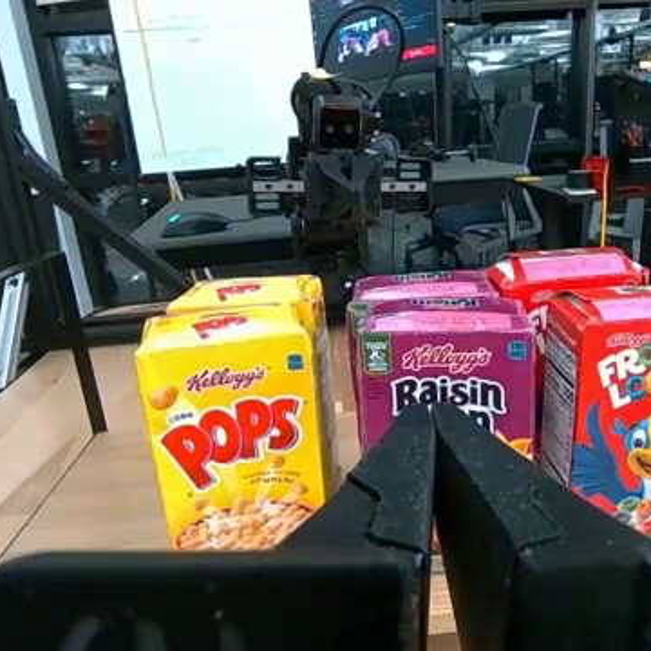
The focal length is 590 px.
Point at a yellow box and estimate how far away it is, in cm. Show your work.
Location: (226, 360)
Opposite edges: (150, 441), (318, 416)
Apparent span = √((318 − 150)² + (441 − 416)²) = 170 px
Real span ≈ 7.3 cm
Distance = focal length × real span / apparent span = 590 × 7.3 / 170 = 25.3 cm
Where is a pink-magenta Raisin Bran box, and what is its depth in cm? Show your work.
Location: (447, 346)
Opposite edges: (358, 376), (534, 376)
Apparent span = 534 − 358 = 176 px
Real span ≈ 7.2 cm
Distance = focal length × real span / apparent span = 590 × 7.2 / 176 = 24.1 cm
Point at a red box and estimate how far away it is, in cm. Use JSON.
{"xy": [644, 342], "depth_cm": 24.3}
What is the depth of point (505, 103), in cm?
357.2
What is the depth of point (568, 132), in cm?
355.6
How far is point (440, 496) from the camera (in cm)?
8.8
